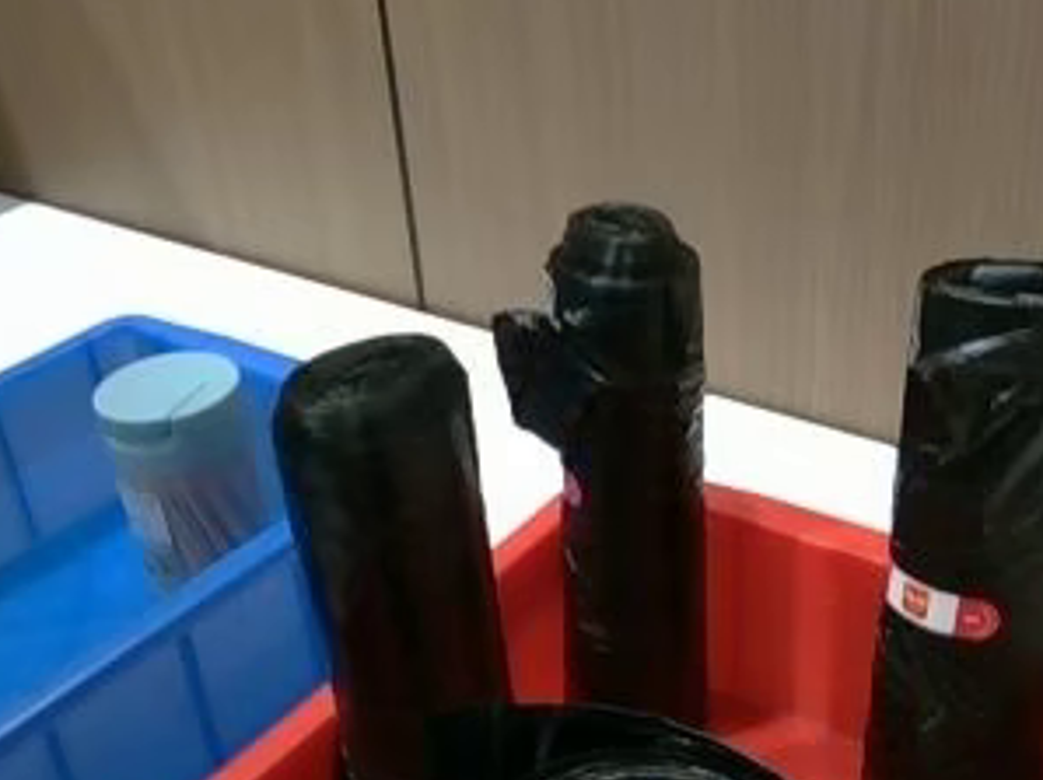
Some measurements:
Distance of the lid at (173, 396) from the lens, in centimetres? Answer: Estimated at 44.9 centimetres.
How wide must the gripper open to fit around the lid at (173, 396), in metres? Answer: Something like 0.049 metres.
